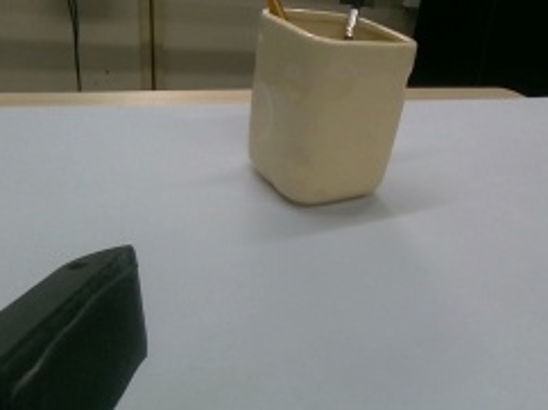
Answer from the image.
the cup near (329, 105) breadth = 10.0 cm
